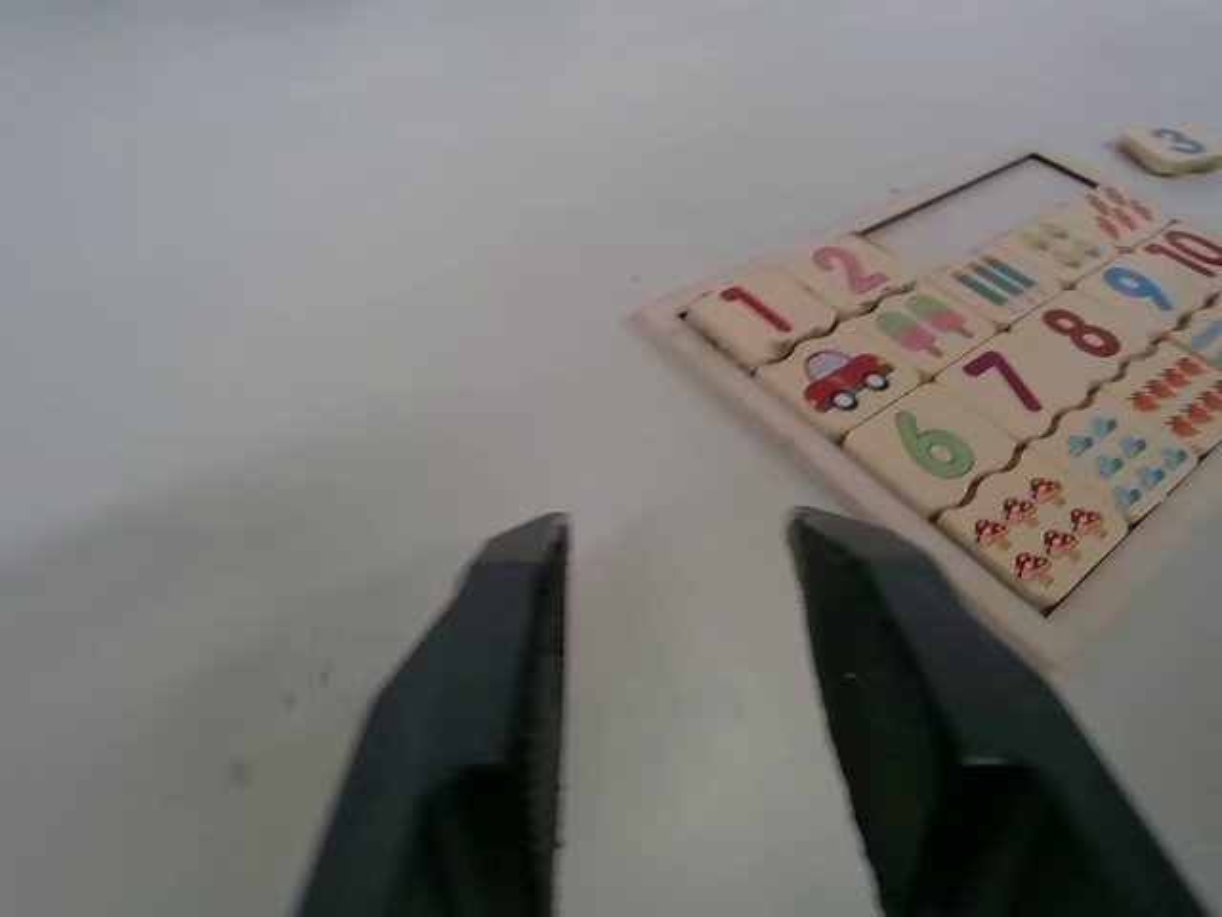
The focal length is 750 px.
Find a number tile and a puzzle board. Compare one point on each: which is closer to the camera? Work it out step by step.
Number tile: pixel (1037, 526), depth ~ 16.1 cm
Puzzle board: pixel (986, 354), depth ~ 19.7 cm
Comparison: 16.1 < 19.7
Closer: number tile
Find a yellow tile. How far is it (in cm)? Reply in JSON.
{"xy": [757, 314], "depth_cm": 19.9}
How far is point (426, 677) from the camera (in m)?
0.07
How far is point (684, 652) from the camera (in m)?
0.14
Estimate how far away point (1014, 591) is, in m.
0.15
